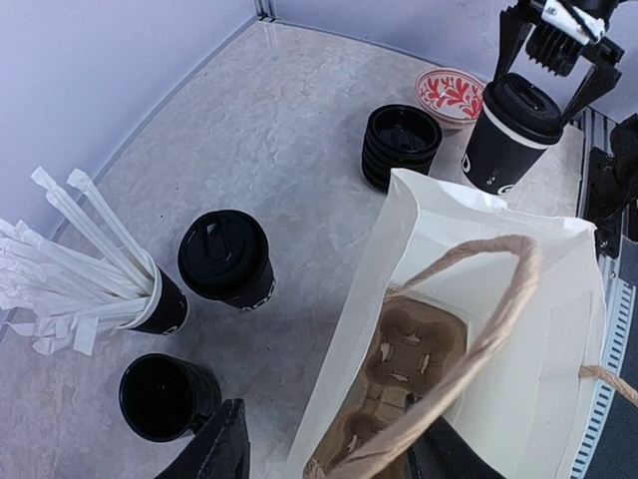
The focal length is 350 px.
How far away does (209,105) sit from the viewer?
0.560 m

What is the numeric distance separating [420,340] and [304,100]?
405mm

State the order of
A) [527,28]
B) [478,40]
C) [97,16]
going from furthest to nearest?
[478,40] > [97,16] > [527,28]

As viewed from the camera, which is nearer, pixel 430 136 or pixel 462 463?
pixel 462 463

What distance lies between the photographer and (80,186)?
0.231 m

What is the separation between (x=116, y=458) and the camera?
13.19 inches

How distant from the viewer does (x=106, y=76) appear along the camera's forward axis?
0.465 metres

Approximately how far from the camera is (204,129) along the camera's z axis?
0.537 m

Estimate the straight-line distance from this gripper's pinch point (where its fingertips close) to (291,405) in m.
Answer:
0.296

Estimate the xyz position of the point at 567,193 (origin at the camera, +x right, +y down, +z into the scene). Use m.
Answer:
(0.373, -0.071, 0.437)

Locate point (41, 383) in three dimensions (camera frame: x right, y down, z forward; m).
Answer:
(-0.414, 0.213, 0.378)

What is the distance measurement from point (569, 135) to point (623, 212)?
161 mm

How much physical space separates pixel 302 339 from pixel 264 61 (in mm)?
503

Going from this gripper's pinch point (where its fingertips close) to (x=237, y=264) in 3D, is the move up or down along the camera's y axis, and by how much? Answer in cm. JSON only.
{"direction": "up", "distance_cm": 2.9}

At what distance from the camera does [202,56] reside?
0.635m

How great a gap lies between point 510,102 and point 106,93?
583mm

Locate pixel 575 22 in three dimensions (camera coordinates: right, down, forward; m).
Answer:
(0.166, -0.141, 0.154)

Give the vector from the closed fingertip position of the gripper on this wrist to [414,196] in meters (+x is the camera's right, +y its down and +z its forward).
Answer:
(0.040, -0.070, 0.057)

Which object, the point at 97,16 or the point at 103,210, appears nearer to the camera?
the point at 103,210

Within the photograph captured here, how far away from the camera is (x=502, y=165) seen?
0.996ft

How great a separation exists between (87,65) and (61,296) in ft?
1.340

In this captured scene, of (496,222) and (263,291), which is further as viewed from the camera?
(263,291)

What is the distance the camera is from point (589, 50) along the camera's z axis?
192mm

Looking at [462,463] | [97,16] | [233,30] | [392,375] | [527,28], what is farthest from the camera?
[233,30]

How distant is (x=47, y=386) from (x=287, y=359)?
0.372 m

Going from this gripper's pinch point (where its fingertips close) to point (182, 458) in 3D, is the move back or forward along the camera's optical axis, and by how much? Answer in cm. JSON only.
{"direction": "back", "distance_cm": 3.3}

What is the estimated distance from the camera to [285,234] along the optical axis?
44.5 centimetres
